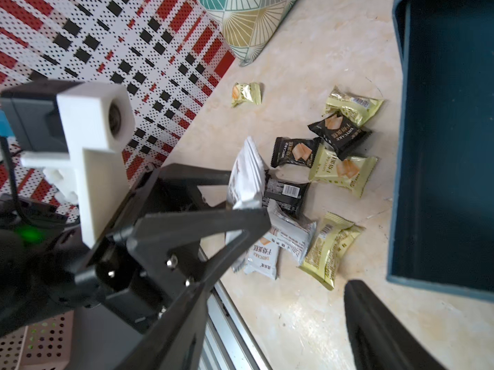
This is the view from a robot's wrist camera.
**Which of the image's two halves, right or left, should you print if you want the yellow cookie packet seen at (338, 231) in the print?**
right

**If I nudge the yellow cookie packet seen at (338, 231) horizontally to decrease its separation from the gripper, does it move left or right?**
left

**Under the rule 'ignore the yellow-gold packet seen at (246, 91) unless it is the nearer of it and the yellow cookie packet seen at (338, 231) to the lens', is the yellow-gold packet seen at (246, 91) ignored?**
yes

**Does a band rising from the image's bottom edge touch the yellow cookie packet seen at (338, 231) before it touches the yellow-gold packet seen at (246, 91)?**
yes

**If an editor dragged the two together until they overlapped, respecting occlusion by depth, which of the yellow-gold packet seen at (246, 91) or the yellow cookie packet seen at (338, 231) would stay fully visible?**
the yellow cookie packet

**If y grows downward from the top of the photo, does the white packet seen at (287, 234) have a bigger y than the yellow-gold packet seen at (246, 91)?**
yes

